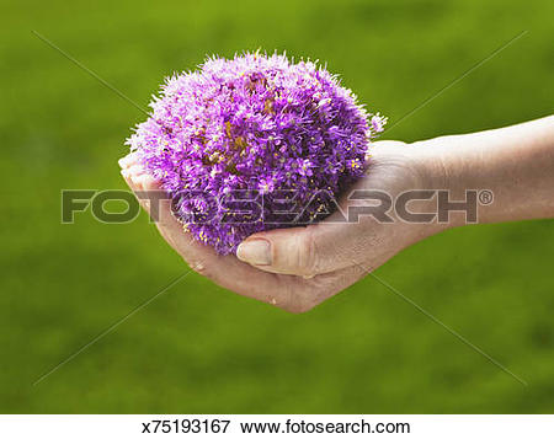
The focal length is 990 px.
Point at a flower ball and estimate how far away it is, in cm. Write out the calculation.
Pixel: (252, 144)
Edge pixels: (139, 161), (383, 124)
Apparent size = sqrt((383 - 139)^2 + (161 - 124)^2) = 247 px
Physical size: about 12.0 cm
Distance from the camera = focal length * physical size / apparent size = 990 * 12.0 / 247 = 48.1 cm
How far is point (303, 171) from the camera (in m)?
0.471
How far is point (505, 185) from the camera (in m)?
0.562
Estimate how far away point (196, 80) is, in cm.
49.7
